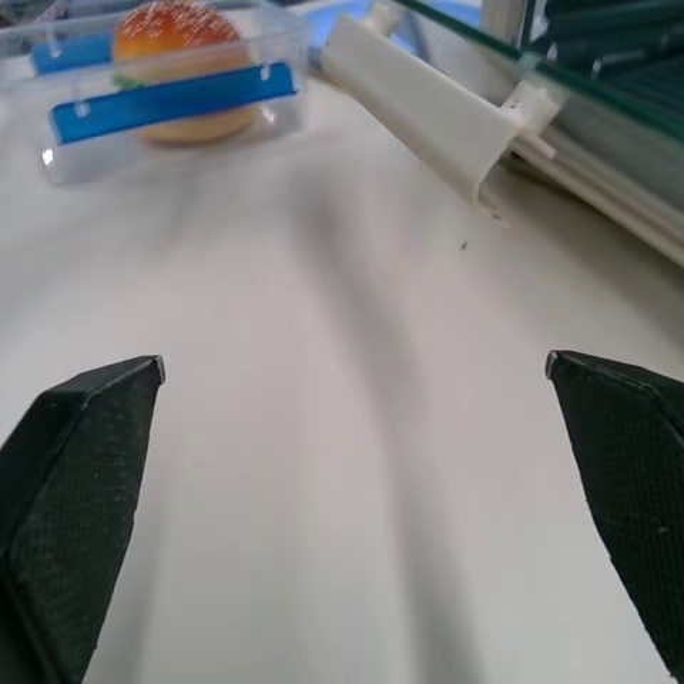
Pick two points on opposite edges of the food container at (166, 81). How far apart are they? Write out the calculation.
Physical size: about 17.8 cm
Edge pixels: (12, 108), (305, 57)
Apparent size = sqrt((305 - 12)^2 + (108 - 57)^2) = 297 px
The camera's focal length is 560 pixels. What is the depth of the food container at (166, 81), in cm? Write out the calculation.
Depth = focal length * physical size / apparent size = 560 * 17.8 / 297 = 33.6 cm
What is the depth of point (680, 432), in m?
0.068
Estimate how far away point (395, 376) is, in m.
0.213
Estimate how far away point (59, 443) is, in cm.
6.7
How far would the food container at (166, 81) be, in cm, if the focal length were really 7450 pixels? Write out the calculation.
Depth = focal length * physical size / apparent size = 7450 * 17.8 / 297 = 446.5 cm
